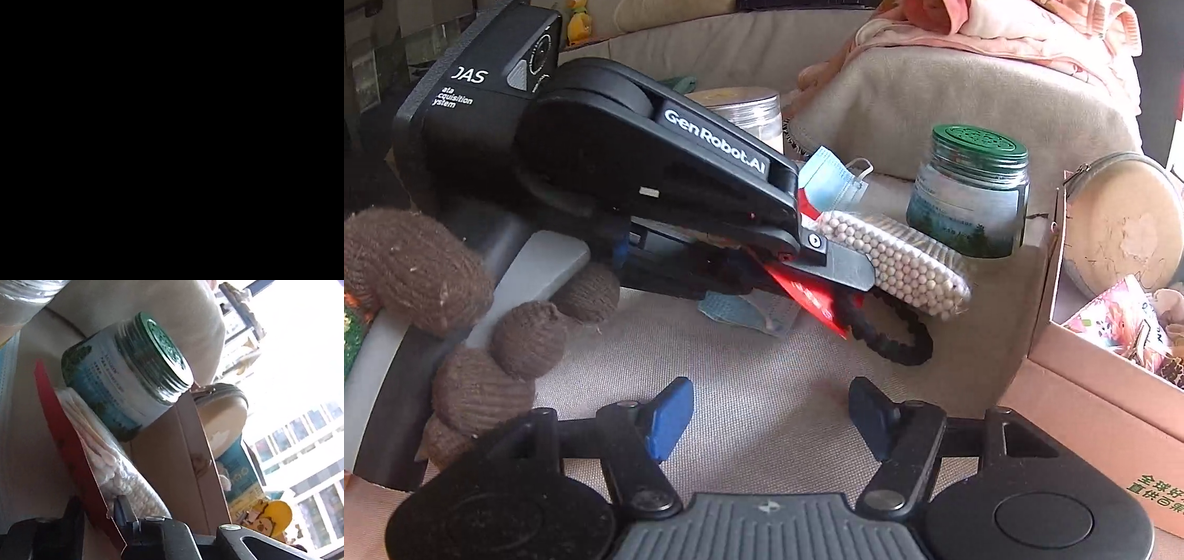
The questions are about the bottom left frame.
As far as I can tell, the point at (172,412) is 29.7 centimeters from the camera.
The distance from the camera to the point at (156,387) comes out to 22.7 centimeters.
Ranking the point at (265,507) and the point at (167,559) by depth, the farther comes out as the point at (265,507).
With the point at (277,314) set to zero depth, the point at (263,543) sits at -240.5 centimeters.
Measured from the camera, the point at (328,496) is 203.9 centimeters away.
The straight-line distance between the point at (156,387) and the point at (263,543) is 15.3 centimeters.
